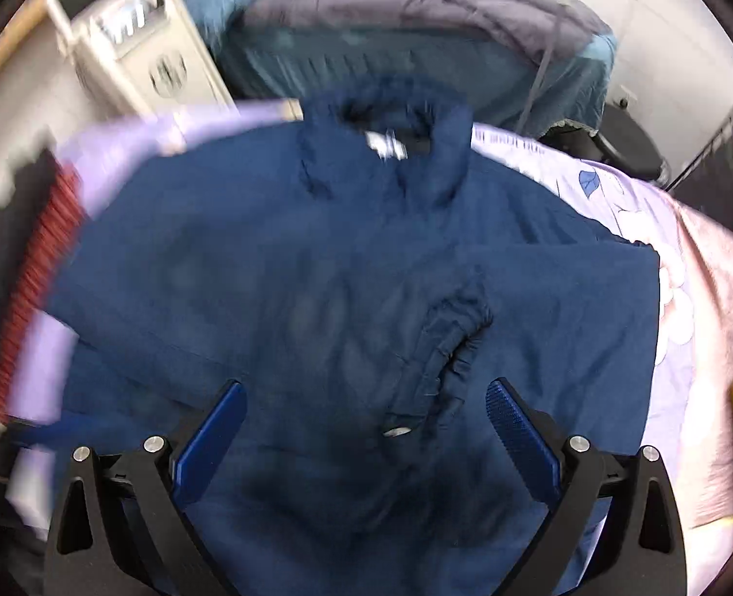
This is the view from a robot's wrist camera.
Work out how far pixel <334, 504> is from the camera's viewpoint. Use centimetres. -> 15.1
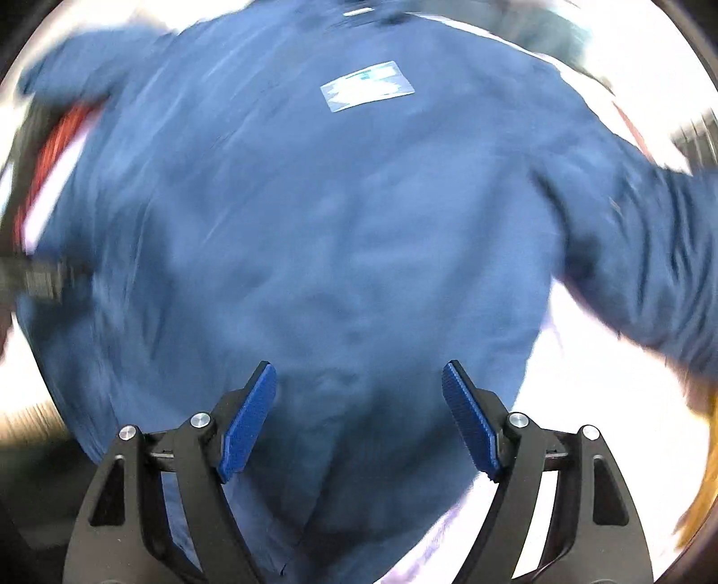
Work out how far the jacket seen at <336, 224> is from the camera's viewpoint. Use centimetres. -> 20.6
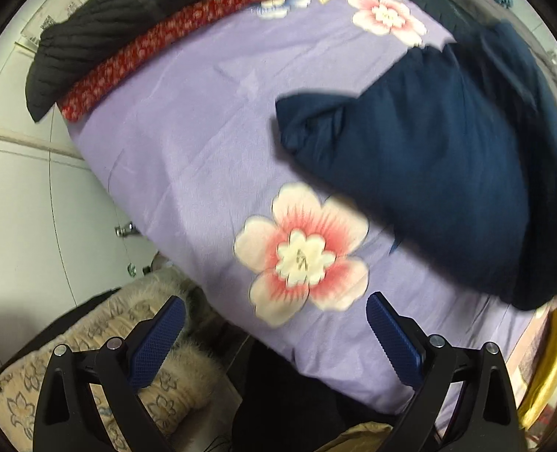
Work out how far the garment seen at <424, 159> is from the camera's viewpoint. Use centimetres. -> 17.8
